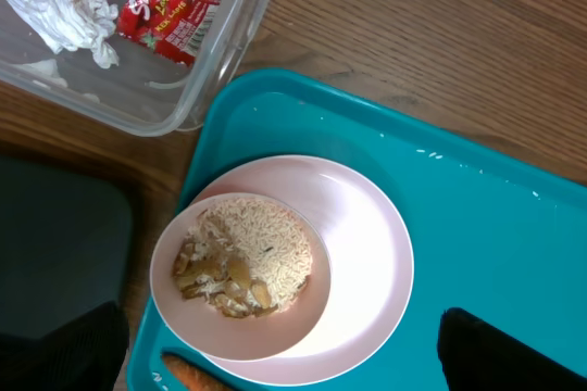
Which side of the frame, right or left, holds the teal serving tray near (x=521, y=237)?

Right.

After spinning the image half a turn, is the carrot near (x=183, y=369) on the right-hand side?

Yes.

